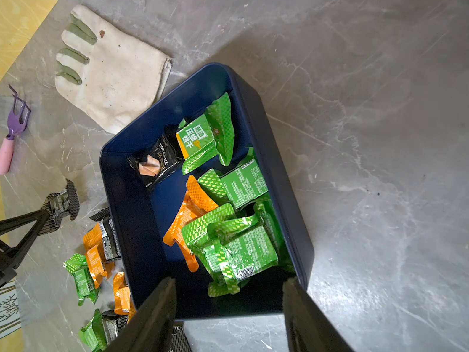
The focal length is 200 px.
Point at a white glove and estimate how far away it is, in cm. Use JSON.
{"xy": [112, 77], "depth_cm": 30.2}
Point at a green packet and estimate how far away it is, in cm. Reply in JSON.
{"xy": [76, 265], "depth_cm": 35.2}
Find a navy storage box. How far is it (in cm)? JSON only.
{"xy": [144, 214], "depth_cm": 26.6}
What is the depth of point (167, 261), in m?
0.269
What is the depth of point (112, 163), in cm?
24.9
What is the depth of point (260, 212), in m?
0.185
